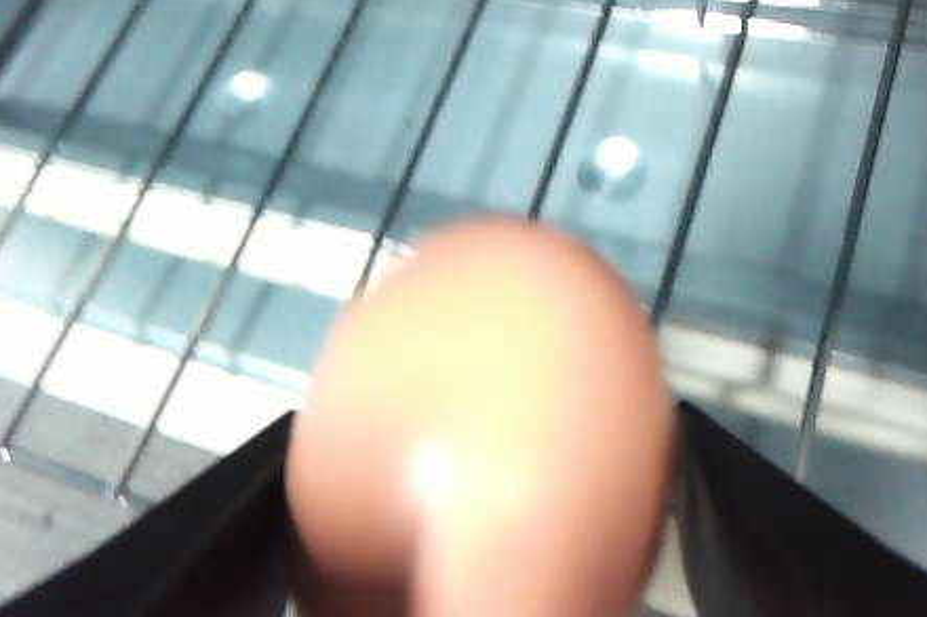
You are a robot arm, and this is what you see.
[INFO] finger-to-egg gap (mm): 28
